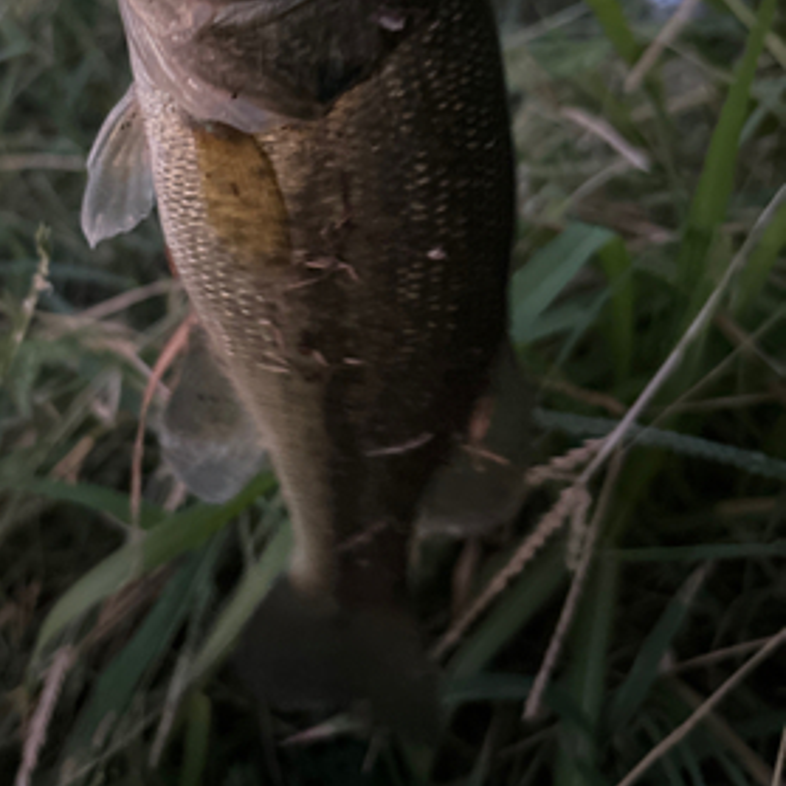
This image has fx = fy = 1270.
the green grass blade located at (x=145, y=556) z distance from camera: 24.6 cm
